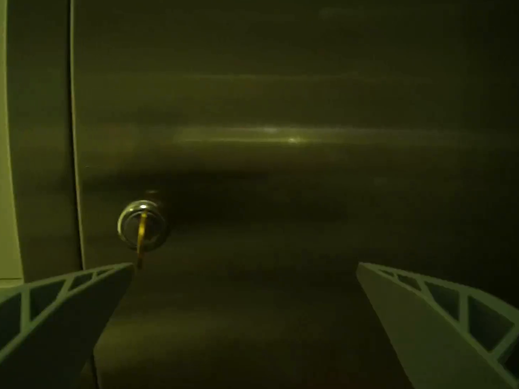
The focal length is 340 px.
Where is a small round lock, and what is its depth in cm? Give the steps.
Position in the image: (130, 218)
Endpoints: (129, 204), (154, 249)
Size in the image = sqrt((154 - 129)^2 + (249 - 204)^2) = 51 px
Real size ≈ 2.2 cm
Depth = focal length * real size / size in the image = 340 * 2.2 / 51 = 14.7 cm
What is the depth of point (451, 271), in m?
0.191
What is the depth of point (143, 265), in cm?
14.7
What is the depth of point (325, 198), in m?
0.163
